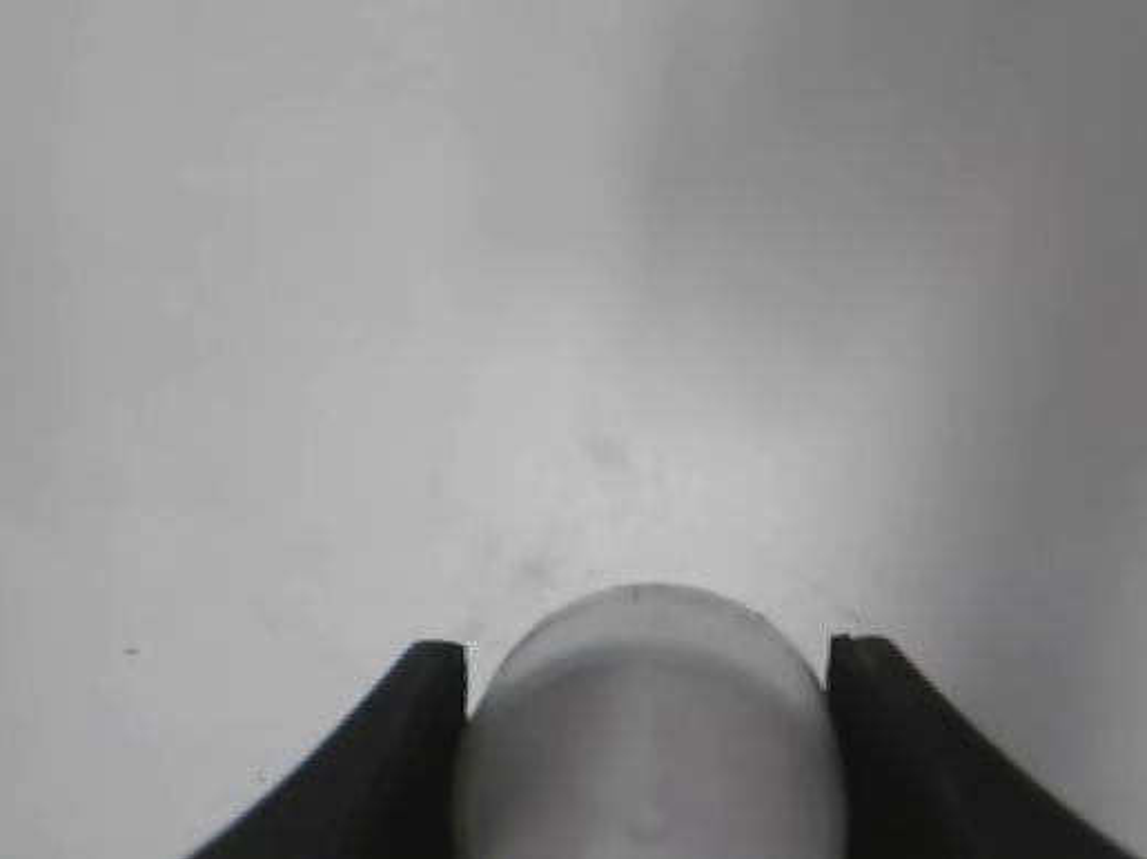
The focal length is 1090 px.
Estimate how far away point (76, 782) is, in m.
0.271
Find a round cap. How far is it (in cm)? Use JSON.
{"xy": [649, 786], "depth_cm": 10.6}
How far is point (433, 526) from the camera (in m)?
0.238
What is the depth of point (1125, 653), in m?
0.226
